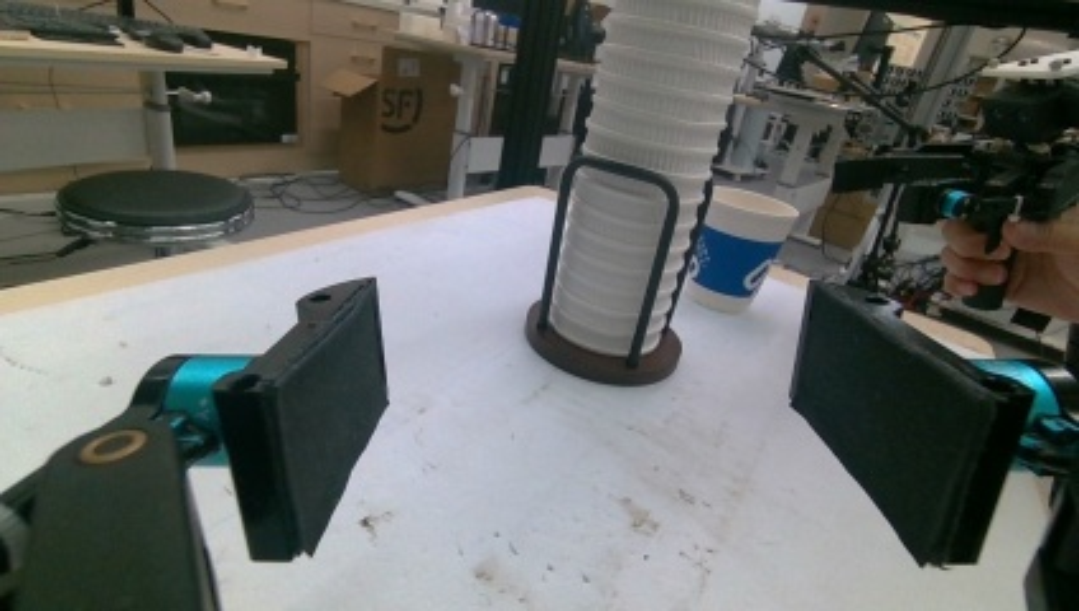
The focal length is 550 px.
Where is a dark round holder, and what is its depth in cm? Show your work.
Pixel: (634, 370)
Opposite edges: (594, 381), (639, 169)
Size in pixels = √((639 - 594)² + (381 - 169)²) = 217 px
Physical size ≈ 12.7 cm
Distance from the camera = focal length × physical size / size in pixels = 550 × 12.7 / 217 = 32.2 cm
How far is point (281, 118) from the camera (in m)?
2.501
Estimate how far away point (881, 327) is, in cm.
8.1
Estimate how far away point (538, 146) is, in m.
1.480
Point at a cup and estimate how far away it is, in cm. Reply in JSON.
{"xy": [751, 220], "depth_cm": 43.3}
